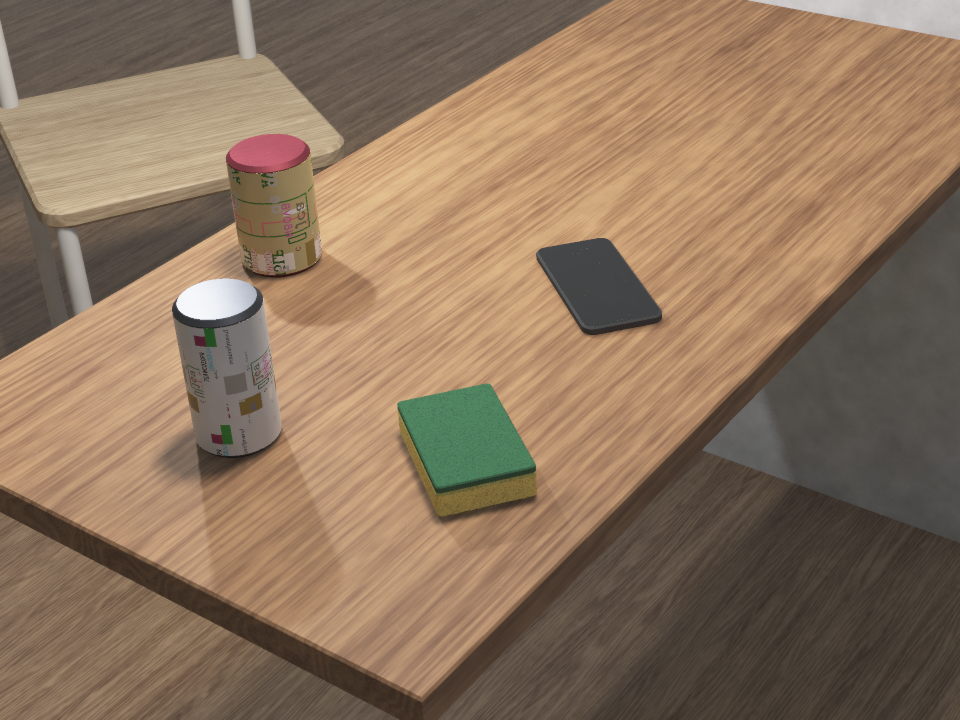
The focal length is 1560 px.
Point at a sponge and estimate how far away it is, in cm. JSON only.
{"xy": [466, 449], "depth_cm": 111.8}
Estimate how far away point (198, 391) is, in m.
1.139
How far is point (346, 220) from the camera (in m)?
1.483
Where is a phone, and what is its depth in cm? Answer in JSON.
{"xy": [598, 286], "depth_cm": 134.0}
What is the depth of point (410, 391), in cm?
123.4
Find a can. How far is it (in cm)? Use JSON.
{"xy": [227, 367], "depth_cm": 112.2}
